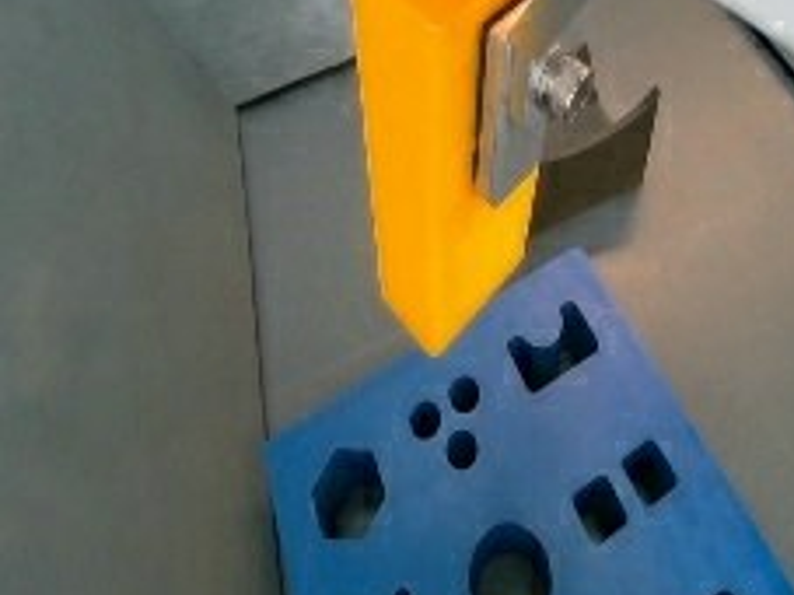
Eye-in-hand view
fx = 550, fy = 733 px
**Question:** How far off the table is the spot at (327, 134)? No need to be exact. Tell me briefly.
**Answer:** It's 0 cm up.

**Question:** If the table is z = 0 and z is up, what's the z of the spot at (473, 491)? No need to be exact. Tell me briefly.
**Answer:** It's 5 cm up.

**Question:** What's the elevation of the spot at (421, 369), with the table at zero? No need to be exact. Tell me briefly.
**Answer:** It's 5 cm up.

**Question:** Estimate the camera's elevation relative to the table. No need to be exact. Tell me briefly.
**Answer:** The camera is at 36 cm.

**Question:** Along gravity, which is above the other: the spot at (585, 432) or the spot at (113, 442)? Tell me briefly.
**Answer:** The spot at (113, 442) is higher.

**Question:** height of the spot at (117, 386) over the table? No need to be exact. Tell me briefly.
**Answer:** Its height is 8 cm.

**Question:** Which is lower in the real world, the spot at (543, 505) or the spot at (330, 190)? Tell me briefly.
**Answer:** The spot at (330, 190) is lower.

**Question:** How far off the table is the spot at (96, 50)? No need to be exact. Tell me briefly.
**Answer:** Its height is 10 cm.

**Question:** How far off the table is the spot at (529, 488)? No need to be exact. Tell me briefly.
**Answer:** It's 5 cm up.

